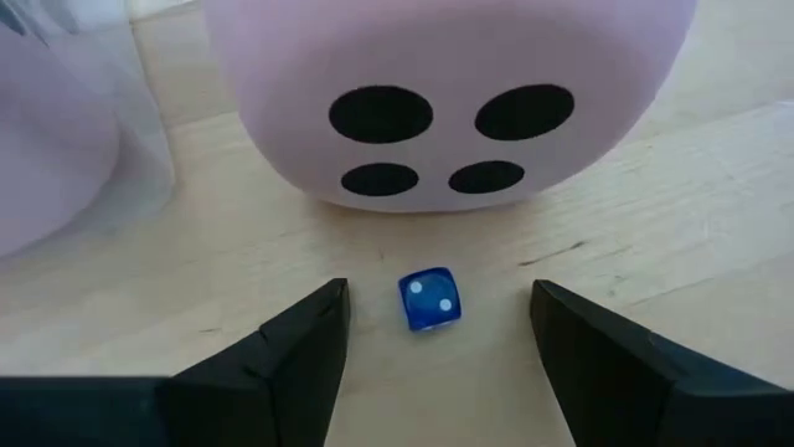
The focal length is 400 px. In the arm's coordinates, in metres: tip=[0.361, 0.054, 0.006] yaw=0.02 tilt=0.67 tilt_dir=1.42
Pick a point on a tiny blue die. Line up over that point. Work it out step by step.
Tiny blue die: at (428, 298)
Spot straight below the gripper: (437, 297)
Offset right in the image ≈ -0.003 m
Offset up in the image ≈ -0.001 m
Image right, in the arm's axes = (cos(yaw), sin(yaw)) = (cos(0.02), sin(0.02)) = (1.000, 0.020)
Image up, in the arm's axes = (-sin(yaw), cos(yaw)) = (-0.020, 1.000)
Move = offset right * image right + offset up * image up = -0.003 * (1.000, 0.020) + (-0.001) * (-0.020, 1.000) = (-0.003, -0.001) m
New position = tip + move = (0.361, 0.054) + (-0.003, -0.001) = (0.358, 0.053) m
Distance to move = sqrt((-0.003)^2 + (-0.001)^2) = 0.003 m
Lined up before moving (within 0.02 m)? 0.003 < 0.02, so yes
